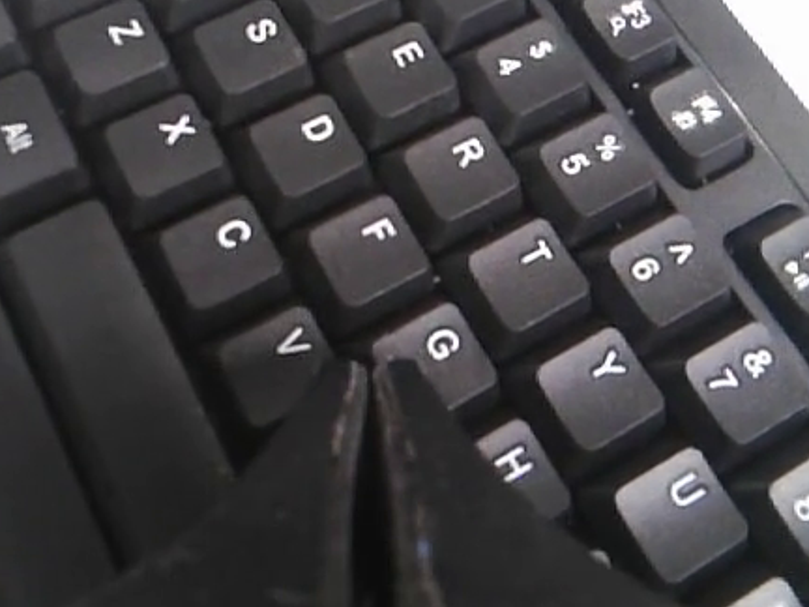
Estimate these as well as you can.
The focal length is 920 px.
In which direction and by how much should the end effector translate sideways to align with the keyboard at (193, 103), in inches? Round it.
1 in left
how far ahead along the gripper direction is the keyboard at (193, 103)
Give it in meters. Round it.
~0.04 m
